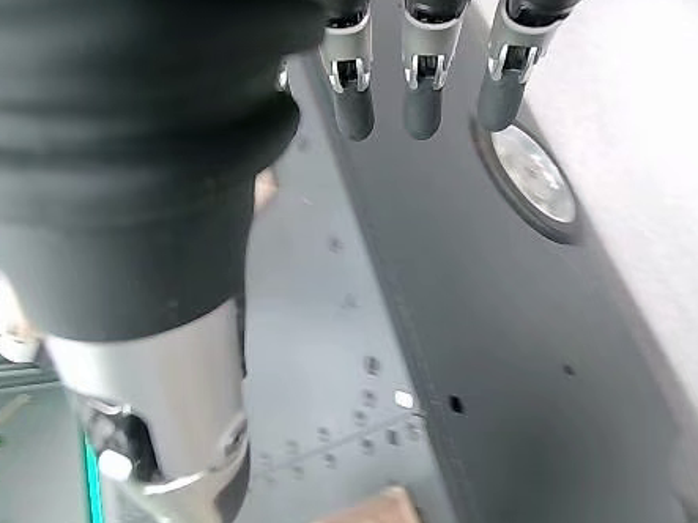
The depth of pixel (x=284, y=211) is 40.3 cm.
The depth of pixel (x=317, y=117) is 38.3 cm.
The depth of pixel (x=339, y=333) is 33.7 cm.
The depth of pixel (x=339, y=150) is 37.0 cm.
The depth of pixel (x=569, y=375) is 40.8 cm.
